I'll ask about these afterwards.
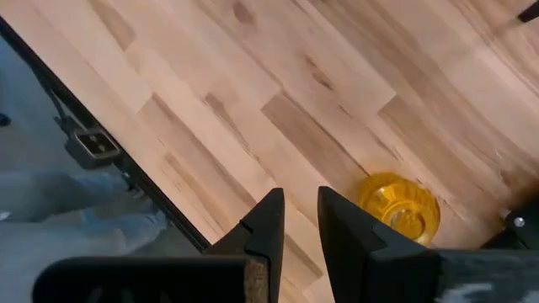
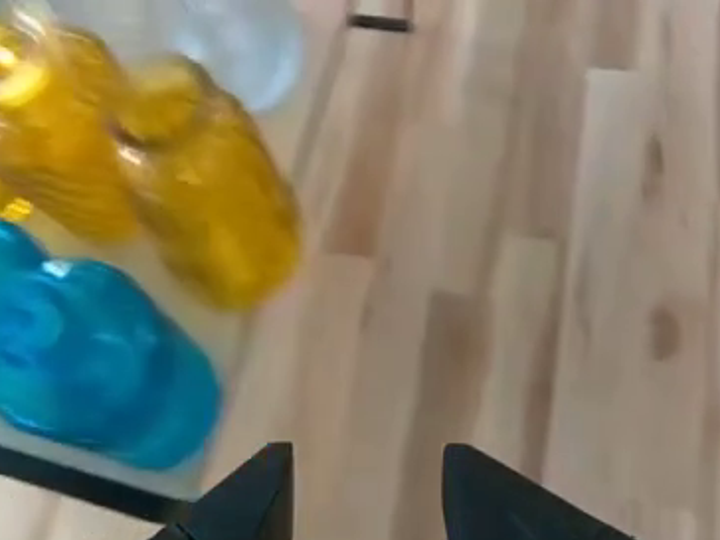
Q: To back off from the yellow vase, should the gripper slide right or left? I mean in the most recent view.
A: right
